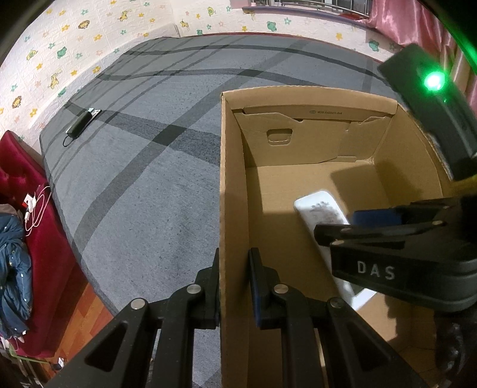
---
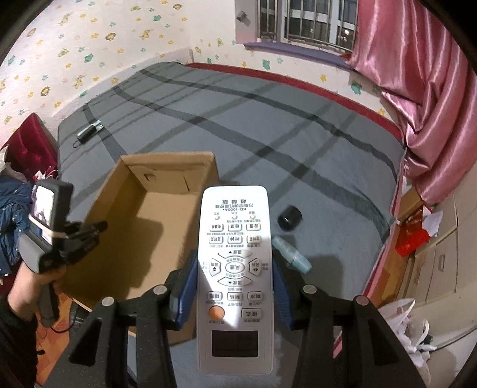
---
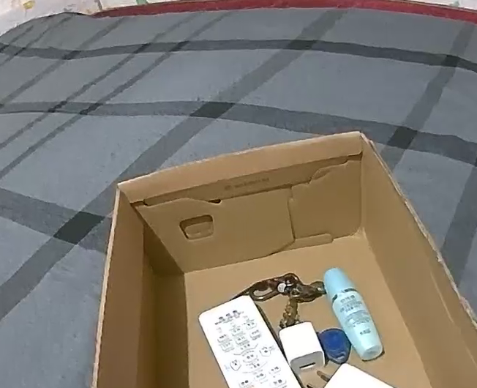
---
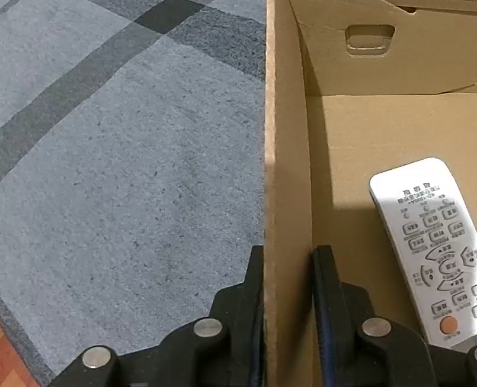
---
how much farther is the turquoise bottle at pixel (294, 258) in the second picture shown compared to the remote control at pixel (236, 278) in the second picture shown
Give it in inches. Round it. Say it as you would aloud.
seven inches
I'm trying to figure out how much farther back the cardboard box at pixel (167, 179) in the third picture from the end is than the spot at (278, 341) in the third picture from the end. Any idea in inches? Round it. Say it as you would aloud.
six inches
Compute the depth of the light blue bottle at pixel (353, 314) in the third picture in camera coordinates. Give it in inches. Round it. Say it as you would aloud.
thirteen inches
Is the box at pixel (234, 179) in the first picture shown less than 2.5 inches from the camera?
no
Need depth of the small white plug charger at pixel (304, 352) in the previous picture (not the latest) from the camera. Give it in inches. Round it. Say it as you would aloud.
twelve inches
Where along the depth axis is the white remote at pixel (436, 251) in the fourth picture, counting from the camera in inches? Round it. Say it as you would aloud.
six inches
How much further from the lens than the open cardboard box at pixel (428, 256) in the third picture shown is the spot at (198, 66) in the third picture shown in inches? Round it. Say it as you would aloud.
twenty-six inches
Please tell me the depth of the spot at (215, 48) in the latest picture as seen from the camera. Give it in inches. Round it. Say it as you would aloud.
eleven inches
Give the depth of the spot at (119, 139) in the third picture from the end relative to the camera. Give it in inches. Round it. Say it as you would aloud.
twenty-four inches
